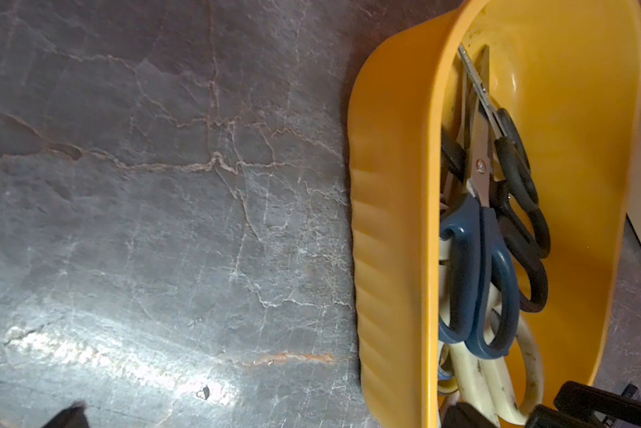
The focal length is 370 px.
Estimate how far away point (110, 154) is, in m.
0.146
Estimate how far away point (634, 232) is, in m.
0.389
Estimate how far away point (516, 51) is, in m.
0.227
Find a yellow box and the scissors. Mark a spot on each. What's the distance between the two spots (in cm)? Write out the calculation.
Yellow box: at (556, 22), depth ≈ 19.6 cm
Scissors: at (479, 259), depth ≈ 17.7 cm
Difference across the image ≈ 12.7 cm
Depth difference = 19.6 - 17.7 = 1.9 cm
Straight-line distance = √(difference across the image² + depth difference²) = √(12.7² + 1.9²) = 12.8 cm
